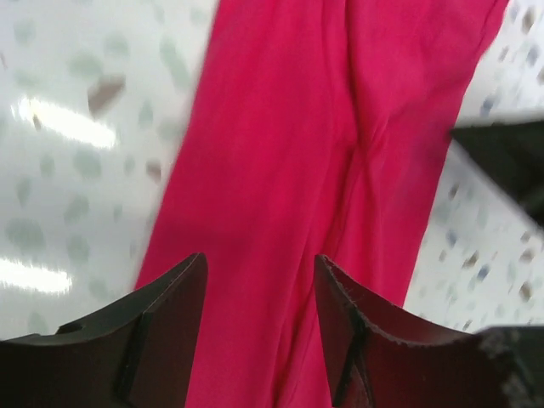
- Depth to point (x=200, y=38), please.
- About 208 millimeters
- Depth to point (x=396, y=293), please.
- About 269 millimeters
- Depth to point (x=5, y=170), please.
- About 176 millimeters
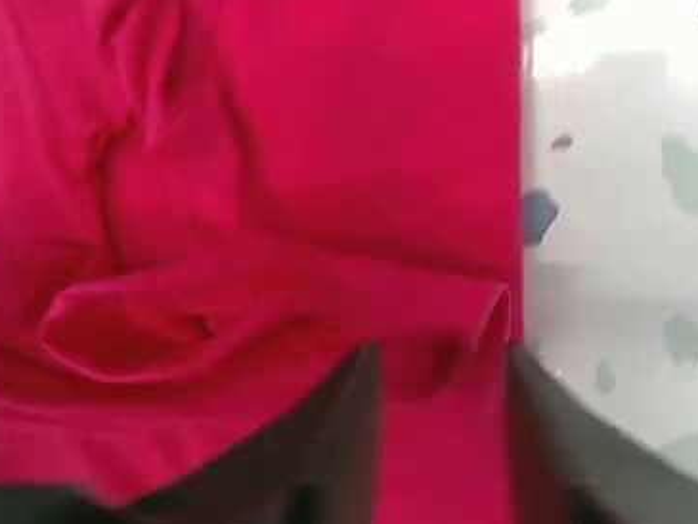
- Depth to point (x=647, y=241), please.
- About 178 millimeters
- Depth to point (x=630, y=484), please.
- About 76 millimeters
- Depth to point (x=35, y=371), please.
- About 222 millimeters
